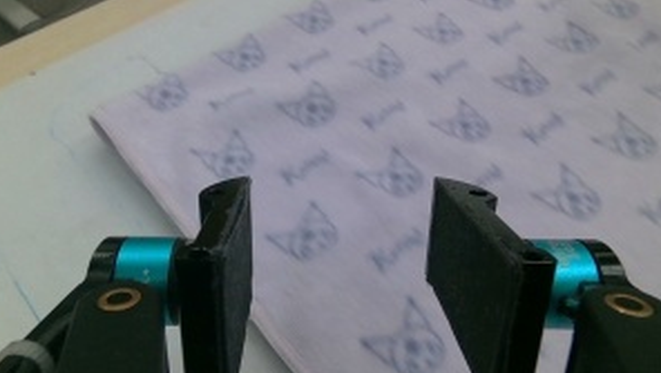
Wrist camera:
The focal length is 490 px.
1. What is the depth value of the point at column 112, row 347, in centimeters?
5.8 cm or so.
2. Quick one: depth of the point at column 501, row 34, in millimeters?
About 312 mm.
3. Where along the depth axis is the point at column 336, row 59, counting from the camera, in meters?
Looks like 0.295 m.
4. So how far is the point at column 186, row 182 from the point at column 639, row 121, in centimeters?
My estimate is 23.9 cm.
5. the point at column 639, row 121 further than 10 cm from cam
Yep
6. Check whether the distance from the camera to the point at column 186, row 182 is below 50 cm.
Yep
